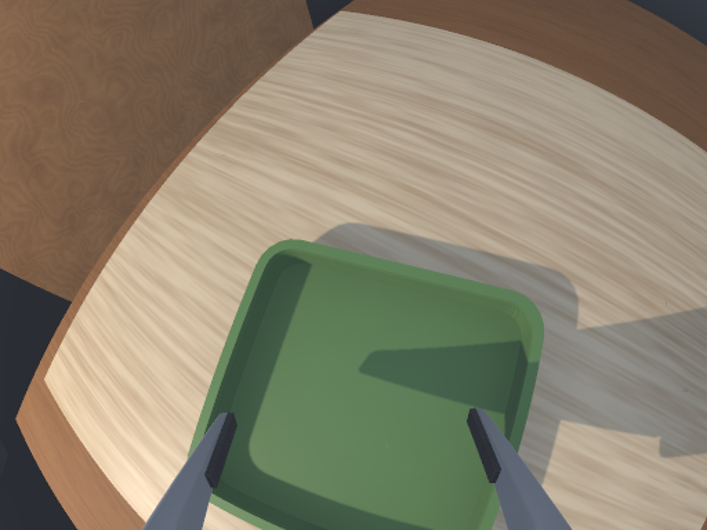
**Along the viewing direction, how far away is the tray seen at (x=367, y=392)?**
13.9cm

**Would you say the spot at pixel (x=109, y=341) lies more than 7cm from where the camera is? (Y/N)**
Y

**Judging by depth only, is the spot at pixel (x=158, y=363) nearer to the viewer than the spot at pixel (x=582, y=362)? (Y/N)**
N

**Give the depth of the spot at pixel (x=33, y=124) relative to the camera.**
29.3cm

